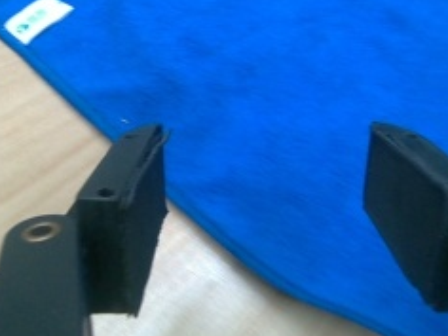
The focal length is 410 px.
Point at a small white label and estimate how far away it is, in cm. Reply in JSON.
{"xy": [40, 18], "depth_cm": 23.1}
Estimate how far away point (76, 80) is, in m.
0.204
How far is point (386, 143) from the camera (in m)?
0.093
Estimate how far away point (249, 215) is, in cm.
16.5
